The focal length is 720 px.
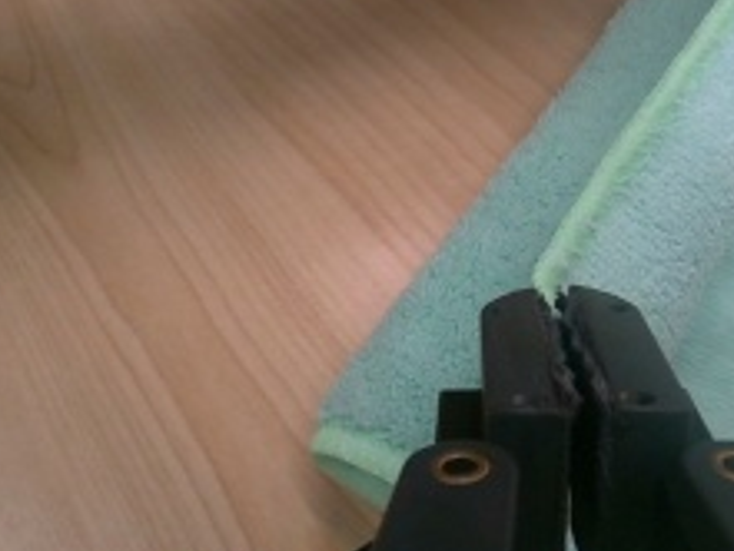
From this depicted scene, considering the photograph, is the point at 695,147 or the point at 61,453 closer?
the point at 695,147

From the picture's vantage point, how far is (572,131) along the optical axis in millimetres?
202

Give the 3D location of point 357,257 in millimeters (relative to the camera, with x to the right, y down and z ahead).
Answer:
(-2, -5, 200)

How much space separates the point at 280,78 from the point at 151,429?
0.121 meters

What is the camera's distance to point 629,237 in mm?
141

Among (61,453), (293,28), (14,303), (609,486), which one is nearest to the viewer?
(609,486)

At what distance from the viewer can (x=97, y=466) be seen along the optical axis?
0.177 meters

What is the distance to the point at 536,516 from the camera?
0.242ft

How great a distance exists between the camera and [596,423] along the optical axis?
0.075 m

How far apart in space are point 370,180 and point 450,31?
70 mm

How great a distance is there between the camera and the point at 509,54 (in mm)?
237

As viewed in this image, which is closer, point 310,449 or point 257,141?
point 310,449

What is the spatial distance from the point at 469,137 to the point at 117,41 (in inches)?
5.06

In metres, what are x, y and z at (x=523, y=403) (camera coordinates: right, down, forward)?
(0.017, 0.014, 0.076)

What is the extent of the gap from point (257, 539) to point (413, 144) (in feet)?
0.392

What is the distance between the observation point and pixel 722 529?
5.6 centimetres

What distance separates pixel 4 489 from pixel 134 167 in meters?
0.097

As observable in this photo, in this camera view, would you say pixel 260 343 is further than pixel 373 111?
No

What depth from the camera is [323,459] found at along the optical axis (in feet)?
0.525

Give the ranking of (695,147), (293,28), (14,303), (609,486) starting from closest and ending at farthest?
(609,486)
(695,147)
(14,303)
(293,28)

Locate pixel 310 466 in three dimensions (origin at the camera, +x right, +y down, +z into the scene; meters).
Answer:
(-0.012, 0.044, 0.169)

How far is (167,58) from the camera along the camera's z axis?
0.843 feet
